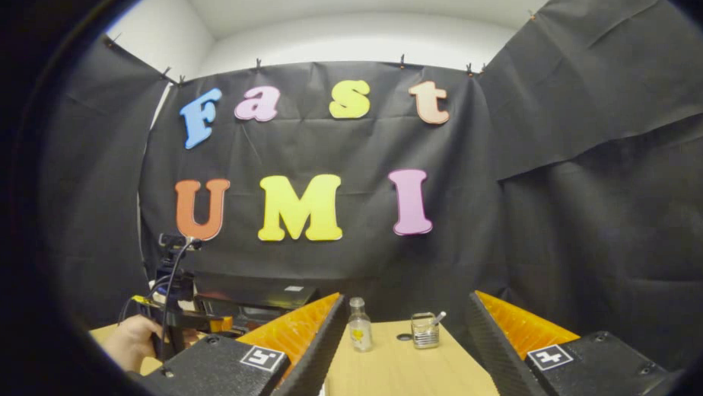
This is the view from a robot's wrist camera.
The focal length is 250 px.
How far would I have to move to get from the bottle at (360,324) to the spot at (408,55) in a straight line? Report lengths in cm.
Answer: 158.9 cm
How far apart, point to point, are the spot at (363,71) and the spot at (386,180)? Report lengths in cm.
Answer: 72.2 cm
Between the spot at (363,71) and the bottle at (360,324), which is nearer the lens?
Answer: the bottle at (360,324)
Estimate depth: the spot at (341,267). Report lengths in cm.
Answer: 95.7 cm
